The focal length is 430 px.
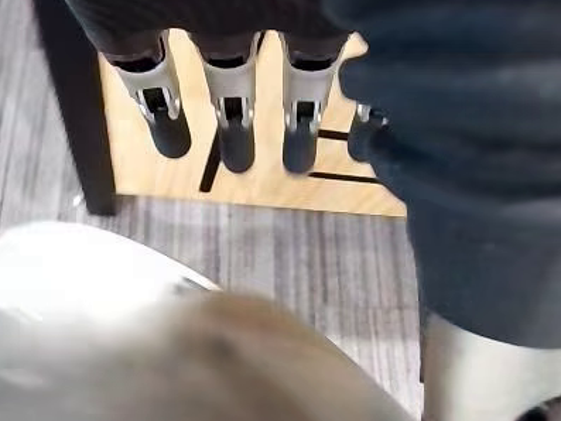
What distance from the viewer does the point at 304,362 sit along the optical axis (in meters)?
0.147

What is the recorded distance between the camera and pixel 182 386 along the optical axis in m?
0.146

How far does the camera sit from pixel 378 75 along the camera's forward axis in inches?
2.53

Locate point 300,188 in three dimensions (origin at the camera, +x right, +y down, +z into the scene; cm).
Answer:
(2.6, -2.8, 58.0)

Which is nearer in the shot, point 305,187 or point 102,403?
point 102,403

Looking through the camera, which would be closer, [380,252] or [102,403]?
[102,403]

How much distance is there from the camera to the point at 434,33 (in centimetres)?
5.5

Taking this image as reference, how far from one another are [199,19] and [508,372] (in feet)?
0.283

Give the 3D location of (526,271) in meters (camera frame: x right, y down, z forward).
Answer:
(0.037, 0.009, 0.064)

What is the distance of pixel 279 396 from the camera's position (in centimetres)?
13.6

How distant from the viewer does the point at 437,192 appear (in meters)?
0.066

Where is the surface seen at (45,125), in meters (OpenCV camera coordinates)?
(-0.332, -0.118, 0.628)

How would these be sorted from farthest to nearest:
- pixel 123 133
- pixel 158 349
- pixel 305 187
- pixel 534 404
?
pixel 305 187 → pixel 123 133 → pixel 158 349 → pixel 534 404

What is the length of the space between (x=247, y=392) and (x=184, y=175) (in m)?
0.413

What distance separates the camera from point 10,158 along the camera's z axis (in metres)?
0.595

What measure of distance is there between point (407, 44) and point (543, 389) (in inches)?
2.54

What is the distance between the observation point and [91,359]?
168mm

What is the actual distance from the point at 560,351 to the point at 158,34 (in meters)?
0.101

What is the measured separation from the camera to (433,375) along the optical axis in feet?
0.288

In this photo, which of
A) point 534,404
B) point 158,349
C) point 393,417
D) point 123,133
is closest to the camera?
point 534,404

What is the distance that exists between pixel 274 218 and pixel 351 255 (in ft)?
0.445

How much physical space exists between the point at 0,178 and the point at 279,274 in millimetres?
399

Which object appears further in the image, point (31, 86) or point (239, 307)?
point (31, 86)
